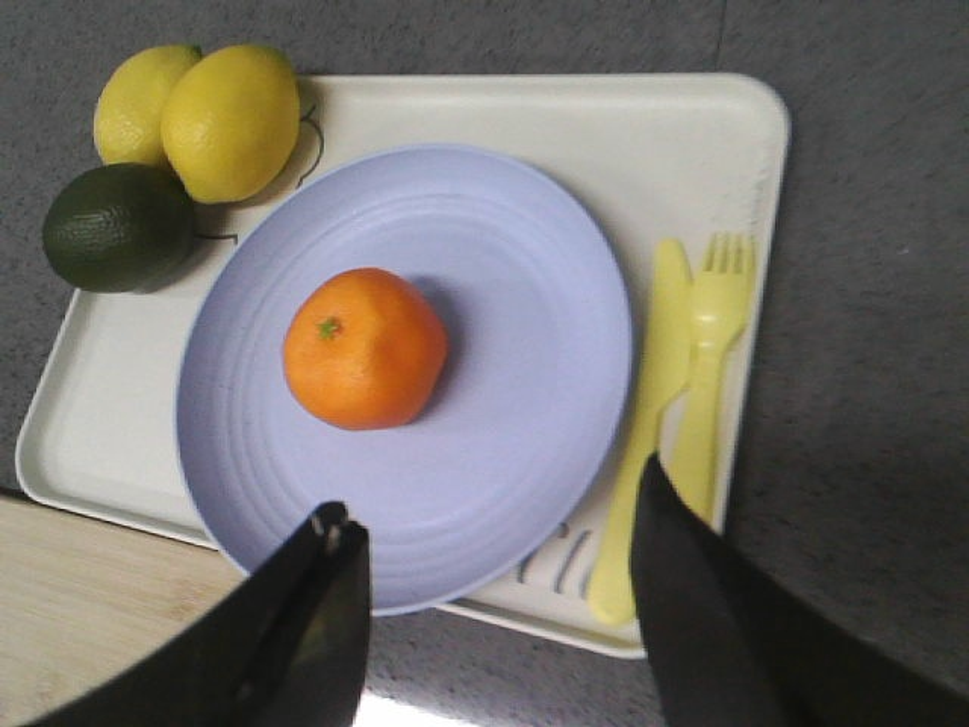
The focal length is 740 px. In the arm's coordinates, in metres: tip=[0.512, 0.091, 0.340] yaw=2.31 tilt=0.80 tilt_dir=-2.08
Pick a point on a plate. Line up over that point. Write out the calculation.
Plate: pixel (459, 491)
Going straight down, the gripper lands at: (663, 612)
Gap right in the image ≈ -0.084 m
Gap up in the image ≈ 0.053 m
Image right, in the arm's axes = (cos(yaw), sin(yaw)) = (cos(2.31), sin(2.31)) = (-0.674, 0.739)
Image up, in the arm's axes = (-sin(yaw), cos(yaw)) = (-0.739, -0.674)
Move = gap right * image right + gap up * image up = -0.084 * (-0.674, 0.739) + 0.053 * (-0.739, -0.674) = (0.017, -0.098) m
Goal = tip + move = (0.512, 0.091) + (0.017, -0.098) = (0.529, -0.007) m
Length of the move = sqrt(0.017^2 + (-0.098)^2) = 0.099 m
Already lined up (within 0.02 m)? 0.099 >= 0.02, so no
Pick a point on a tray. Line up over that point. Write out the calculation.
Tray: pixel (674, 155)
Going straight down, the gripper lands at: (663, 612)
Gap right in the image ≈ 0.029 m
Gap up in the image ≈ 0.202 m
Image right, in the arm's axes = (cos(yaw), sin(yaw)) = (cos(2.31), sin(2.31)) = (-0.674, 0.739)
Image up, in the arm's axes = (-sin(yaw), cos(yaw)) = (-0.739, -0.674)
Move = gap right * image right + gap up * image up = 0.029 * (-0.674, 0.739) + 0.202 * (-0.739, -0.674) = (-0.169, -0.115) m
Goal = tip + move = (0.512, 0.091) + (-0.169, -0.115) = (0.343, -0.024) m
Length of the move = sqrt((-0.169)^2 + (-0.115)^2) = 0.204 m
Already lined up (within 0.02 m)? 0.204 >= 0.02, so no
